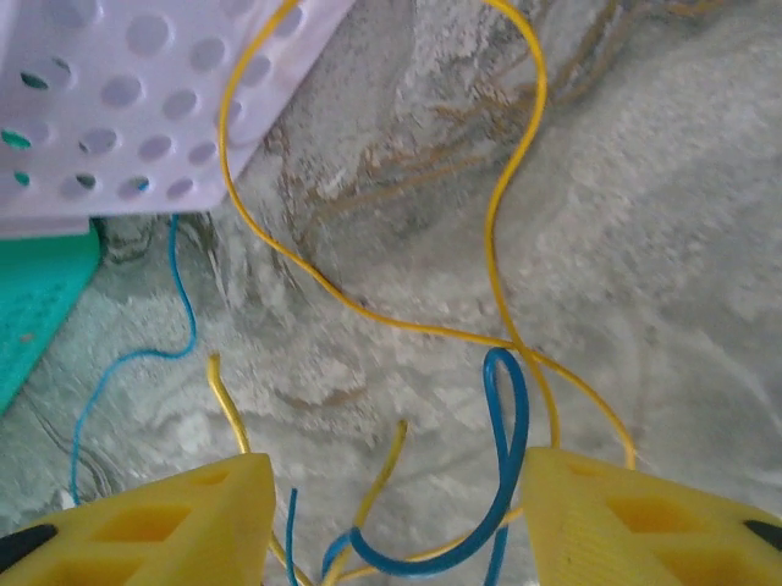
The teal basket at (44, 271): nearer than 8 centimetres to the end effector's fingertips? no
